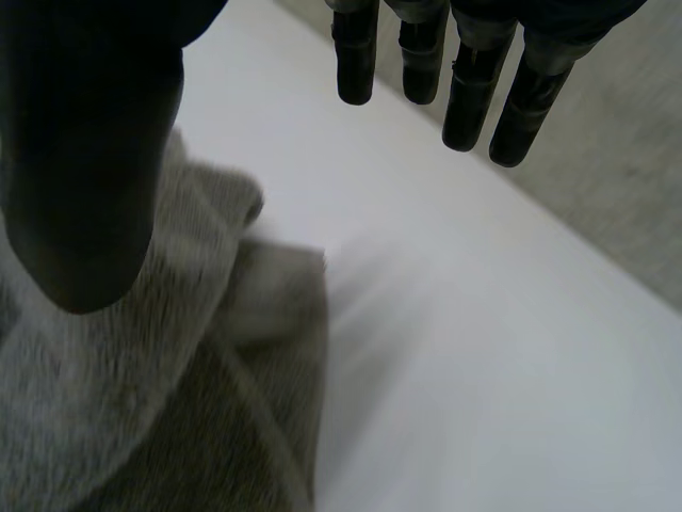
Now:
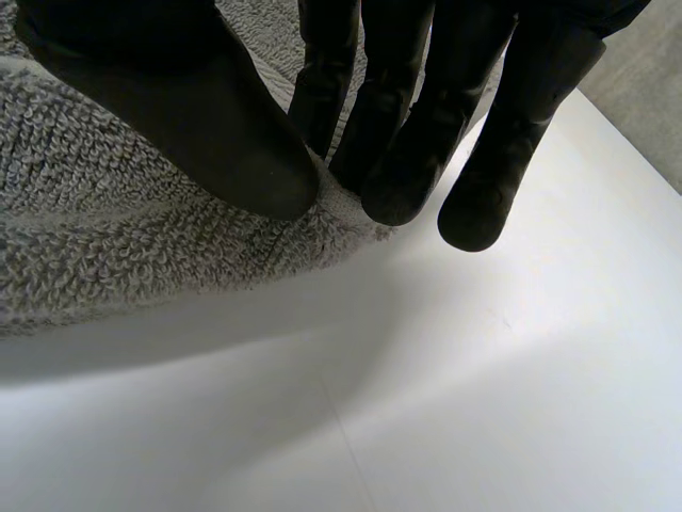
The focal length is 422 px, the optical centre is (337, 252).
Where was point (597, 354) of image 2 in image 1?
[385, 261]
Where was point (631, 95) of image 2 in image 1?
[389, 58]
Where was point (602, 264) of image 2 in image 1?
[381, 197]
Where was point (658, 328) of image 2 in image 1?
[426, 230]
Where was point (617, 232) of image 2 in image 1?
[391, 170]
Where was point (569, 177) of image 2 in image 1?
[348, 138]
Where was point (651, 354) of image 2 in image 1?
[423, 249]
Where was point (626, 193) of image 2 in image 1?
[396, 138]
